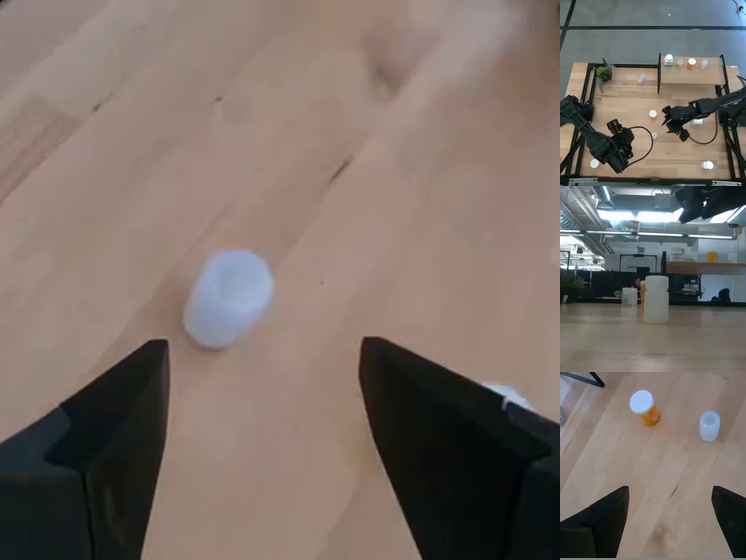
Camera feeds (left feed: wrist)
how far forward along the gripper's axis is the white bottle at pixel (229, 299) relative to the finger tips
For the fingertips to be even with the white bottle at pixel (229, 299), the arm must advance 0.100 metres.
